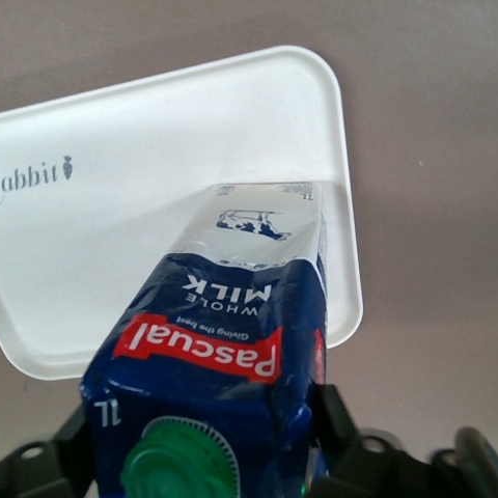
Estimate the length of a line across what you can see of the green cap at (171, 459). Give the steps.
True size ≈ 2.9 cm
Edges: (126, 459), (229, 459)
Apparent size = 229 - 126 = 103 px
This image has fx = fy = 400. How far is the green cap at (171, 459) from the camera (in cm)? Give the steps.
Distance = focal length · true size / apparent size = 400 · 2.9 / 103 = 11.3 cm
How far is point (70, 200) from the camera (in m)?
0.289
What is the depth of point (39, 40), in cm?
25.3
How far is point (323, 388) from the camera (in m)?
0.143
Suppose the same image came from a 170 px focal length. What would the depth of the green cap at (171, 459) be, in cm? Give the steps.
Distance = focal length · true size / apparent size = 170 · 2.9 / 103 = 4.8 cm
